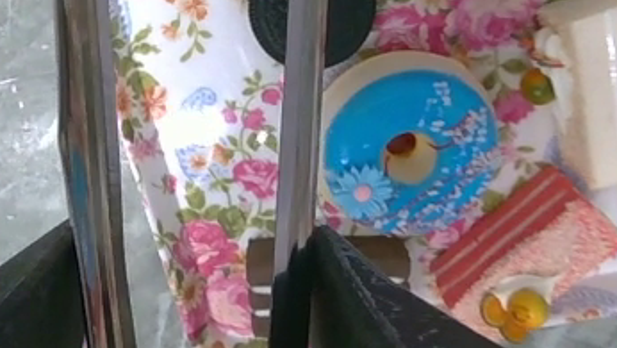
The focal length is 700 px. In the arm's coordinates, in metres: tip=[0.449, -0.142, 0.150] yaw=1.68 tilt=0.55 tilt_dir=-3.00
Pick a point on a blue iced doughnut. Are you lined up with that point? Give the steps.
Blue iced doughnut: at (411, 129)
Going straight down, the gripper lands at: (224, 89)
Error right in the image ≈ 0.066 m
Error up in the image ≈ -0.005 m
Image right, in the arm's axes = (cos(yaw), sin(yaw)) = (cos(1.68), sin(1.68)) = (-0.109, 0.994)
Image up, in the arm's axes = (-sin(yaw), cos(yaw)) = (-0.994, -0.109)
Move = error right × image right + error up × image up = 0.066 × (-0.109, 0.994) + (-0.005) × (-0.994, -0.109) = (-0.002, 0.066) m
Target = tip + move = (0.449, -0.142) + (-0.002, 0.066) = (0.447, -0.076) m
Distance to move = √((-0.002)² + 0.066²) = 0.066 m
Lined up (within 0.02 m)? 0.066 ≥ 0.02, so no
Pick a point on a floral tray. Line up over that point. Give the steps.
Floral tray: at (200, 86)
Going straight down, the gripper lands at: (224, 89)
Error right in the image ≈ -0.009 m
Error up in the image ≈ 0.002 m
Image right, in the arm's axes = (cos(yaw), sin(yaw)) = (cos(1.68), sin(1.68)) = (-0.109, 0.994)
Image up, in the arm's axes = (-sin(yaw), cos(yaw)) = (-0.994, -0.109)
Move = error right × image right + error up × image up = -0.009 × (-0.109, 0.994) + 0.002 × (-0.994, -0.109) = (-0.001, -0.009) m
Target = tip + move = (0.449, -0.142) + (-0.001, -0.009) = (0.448, -0.151) m
Distance to move = √((-0.001)² + (-0.009)²) = 0.009 m
Lined up to begin with (within 0.02 m)? 0.009 < 0.02, so yes
